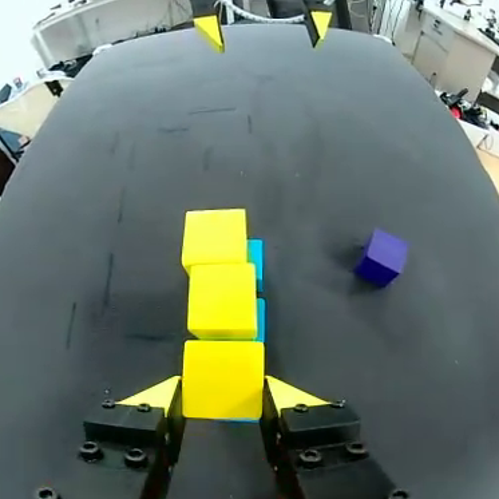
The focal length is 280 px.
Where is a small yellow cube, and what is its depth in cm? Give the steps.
Position in the image: (216, 233)
Edge pixels: (184, 242), (247, 239)
Size in the image = sqrt((247 - 184)^2 + (242 - 239)^2) = 63 px
Physical size ≈ 3.1 cm
Distance from the camera = focal length * physical size / size in the image = 280 * 3.1 / 63 = 13.8 cm
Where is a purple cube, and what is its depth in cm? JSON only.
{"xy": [385, 253], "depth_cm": 18.4}
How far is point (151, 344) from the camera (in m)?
0.21
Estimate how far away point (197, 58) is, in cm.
37.3
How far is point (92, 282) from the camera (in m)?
0.23
